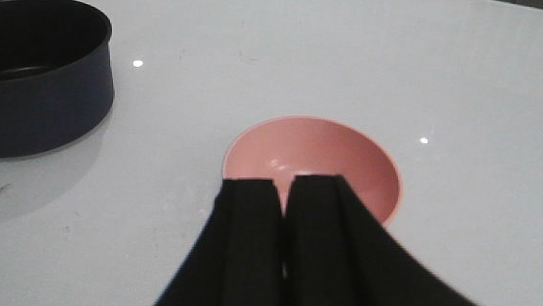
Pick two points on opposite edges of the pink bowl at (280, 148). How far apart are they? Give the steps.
Real span ≈ 13.1 cm
Edges: (227, 152), (399, 178)
Span in the image = √((399 − 227)² + (178 − 152)²) = 174 px
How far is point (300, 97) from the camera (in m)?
0.54
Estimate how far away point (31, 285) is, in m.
0.32
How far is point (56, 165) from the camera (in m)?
0.42
